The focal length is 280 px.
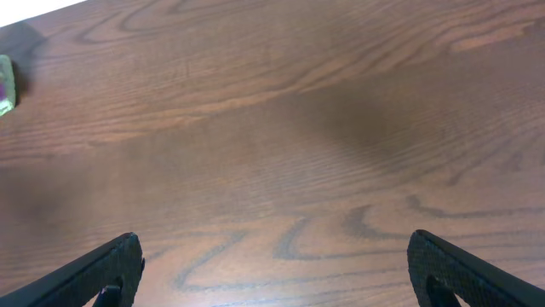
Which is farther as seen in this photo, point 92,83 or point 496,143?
point 92,83

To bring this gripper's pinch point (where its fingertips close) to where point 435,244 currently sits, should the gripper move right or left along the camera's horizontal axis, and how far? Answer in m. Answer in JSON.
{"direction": "right", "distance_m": 0.048}

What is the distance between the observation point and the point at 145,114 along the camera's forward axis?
1.459 feet

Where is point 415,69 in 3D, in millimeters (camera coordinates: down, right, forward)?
(-117, 207, 389)

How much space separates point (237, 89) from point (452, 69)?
30.8 cm

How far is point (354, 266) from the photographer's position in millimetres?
320

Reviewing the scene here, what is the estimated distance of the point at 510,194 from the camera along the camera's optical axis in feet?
1.039

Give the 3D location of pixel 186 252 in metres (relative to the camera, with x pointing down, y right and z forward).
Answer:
(0.131, -0.108, 0.360)

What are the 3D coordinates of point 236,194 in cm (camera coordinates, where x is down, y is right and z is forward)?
(5.6, -4.5, 37.4)

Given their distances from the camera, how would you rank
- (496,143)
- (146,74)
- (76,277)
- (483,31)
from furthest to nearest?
(146,74) → (483,31) → (496,143) → (76,277)

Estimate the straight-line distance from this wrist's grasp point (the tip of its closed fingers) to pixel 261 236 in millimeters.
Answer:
265

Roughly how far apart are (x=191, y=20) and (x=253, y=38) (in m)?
0.132

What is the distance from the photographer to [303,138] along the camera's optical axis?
0.384m

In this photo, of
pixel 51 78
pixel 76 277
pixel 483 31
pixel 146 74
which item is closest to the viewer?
pixel 76 277

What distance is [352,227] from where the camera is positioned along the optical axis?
33.5cm

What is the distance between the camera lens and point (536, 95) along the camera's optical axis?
34.8 centimetres

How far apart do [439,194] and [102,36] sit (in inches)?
24.52

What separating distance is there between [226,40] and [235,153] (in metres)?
0.205

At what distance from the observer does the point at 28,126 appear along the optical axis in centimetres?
48.2

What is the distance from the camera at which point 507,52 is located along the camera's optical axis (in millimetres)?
373

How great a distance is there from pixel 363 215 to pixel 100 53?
0.530 metres

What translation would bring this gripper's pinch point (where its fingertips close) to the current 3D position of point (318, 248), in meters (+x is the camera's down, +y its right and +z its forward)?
(0.081, 0.059, 0.239)

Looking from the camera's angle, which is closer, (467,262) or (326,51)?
(467,262)

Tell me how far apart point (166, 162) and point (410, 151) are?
339mm

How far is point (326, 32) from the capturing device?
17.17 inches

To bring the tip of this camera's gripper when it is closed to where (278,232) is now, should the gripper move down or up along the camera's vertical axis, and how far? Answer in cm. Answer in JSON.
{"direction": "down", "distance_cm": 6.6}

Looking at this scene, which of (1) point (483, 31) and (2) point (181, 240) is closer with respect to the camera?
(2) point (181, 240)
